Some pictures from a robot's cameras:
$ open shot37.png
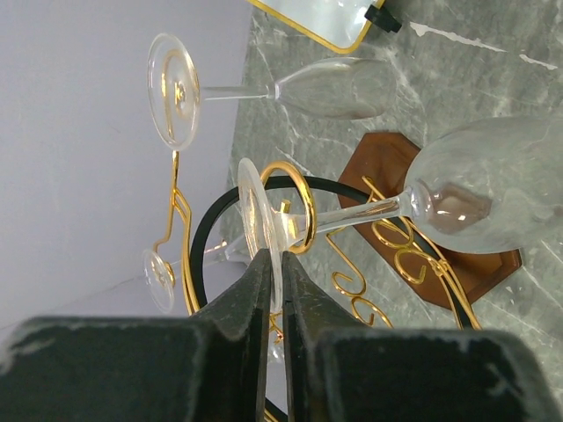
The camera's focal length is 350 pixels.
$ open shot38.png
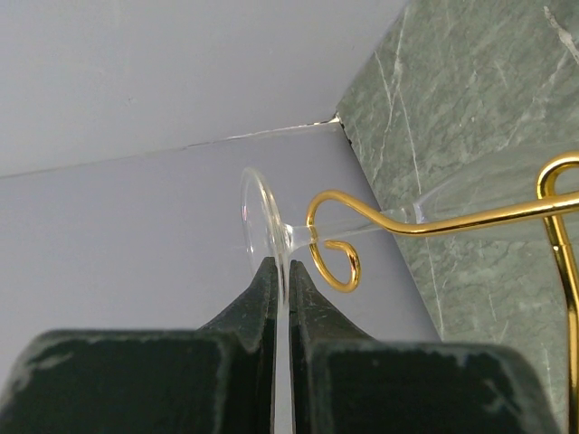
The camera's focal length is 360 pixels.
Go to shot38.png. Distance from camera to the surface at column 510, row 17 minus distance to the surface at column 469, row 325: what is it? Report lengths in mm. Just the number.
-116
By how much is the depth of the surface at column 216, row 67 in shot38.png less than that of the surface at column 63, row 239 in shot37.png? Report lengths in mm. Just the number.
164
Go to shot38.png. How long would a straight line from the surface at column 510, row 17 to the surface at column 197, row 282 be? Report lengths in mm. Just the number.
413
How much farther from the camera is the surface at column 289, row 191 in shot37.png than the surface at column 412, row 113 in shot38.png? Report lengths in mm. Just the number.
138
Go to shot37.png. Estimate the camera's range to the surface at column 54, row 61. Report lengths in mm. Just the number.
410
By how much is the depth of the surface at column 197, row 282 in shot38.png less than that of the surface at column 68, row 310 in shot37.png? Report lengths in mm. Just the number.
177
